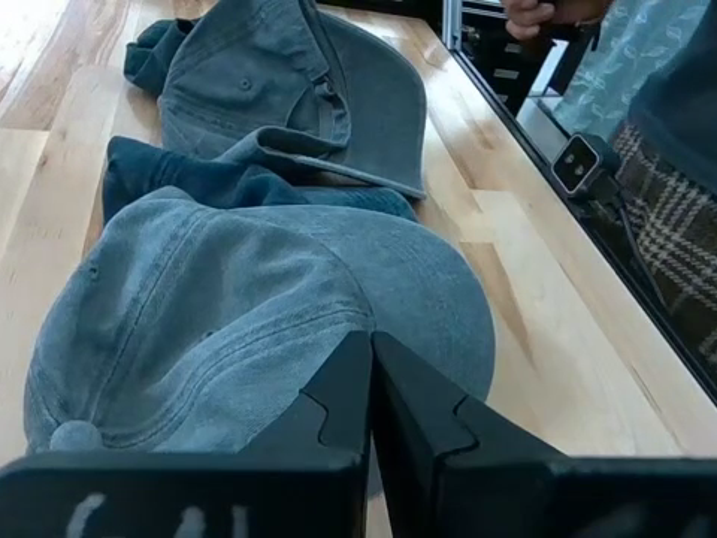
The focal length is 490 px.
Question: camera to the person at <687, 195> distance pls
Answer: 41.7 cm

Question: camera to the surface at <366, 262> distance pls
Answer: 25.2 cm

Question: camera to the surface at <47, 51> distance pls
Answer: 45.0 cm

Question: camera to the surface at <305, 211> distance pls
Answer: 27.8 cm

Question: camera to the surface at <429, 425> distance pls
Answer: 6.6 cm

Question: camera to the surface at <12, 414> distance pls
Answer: 22.2 cm

